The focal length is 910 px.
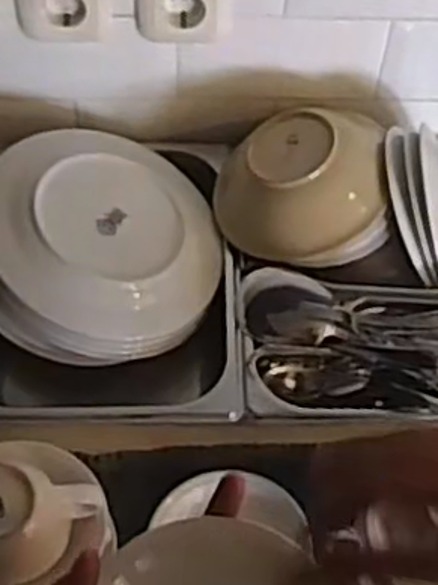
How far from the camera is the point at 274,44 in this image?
0.885 m

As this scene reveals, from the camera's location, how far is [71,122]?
95.5cm

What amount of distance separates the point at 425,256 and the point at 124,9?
35.3 centimetres

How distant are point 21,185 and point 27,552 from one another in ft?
1.078

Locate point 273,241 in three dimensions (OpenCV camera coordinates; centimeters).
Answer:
(5.3, -4.9, 88.8)

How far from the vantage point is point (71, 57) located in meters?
0.896

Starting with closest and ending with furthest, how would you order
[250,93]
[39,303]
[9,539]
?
[9,539] → [39,303] → [250,93]

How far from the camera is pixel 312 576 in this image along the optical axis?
478 mm

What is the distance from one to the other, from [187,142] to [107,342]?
263 mm

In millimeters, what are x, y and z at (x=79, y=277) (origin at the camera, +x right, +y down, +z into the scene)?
(-126, -13, 832)

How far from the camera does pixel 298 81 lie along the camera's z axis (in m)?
0.922

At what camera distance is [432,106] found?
98.5 cm

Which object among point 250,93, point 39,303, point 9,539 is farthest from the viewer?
point 250,93

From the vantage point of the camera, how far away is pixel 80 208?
83.6cm

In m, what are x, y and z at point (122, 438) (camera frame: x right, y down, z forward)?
(-0.089, 0.135, 0.838)

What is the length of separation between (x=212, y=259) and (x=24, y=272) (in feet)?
0.590

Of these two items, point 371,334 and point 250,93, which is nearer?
point 371,334

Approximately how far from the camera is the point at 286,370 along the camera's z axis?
86.1 cm

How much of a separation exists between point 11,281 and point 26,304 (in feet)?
0.076

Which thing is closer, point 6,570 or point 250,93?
point 6,570

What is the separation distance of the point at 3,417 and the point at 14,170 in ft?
0.719

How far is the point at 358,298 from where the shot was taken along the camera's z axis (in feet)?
2.802
